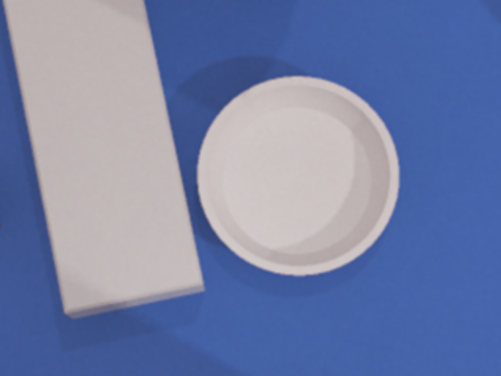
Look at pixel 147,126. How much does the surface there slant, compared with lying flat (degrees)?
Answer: 0
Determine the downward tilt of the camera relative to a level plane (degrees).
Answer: 79
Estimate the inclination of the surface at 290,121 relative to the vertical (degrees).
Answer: 90
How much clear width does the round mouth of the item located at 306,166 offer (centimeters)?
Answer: 5.0
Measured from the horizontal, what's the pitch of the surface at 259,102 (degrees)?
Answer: 59
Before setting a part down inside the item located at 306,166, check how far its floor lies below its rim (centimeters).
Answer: 0.8
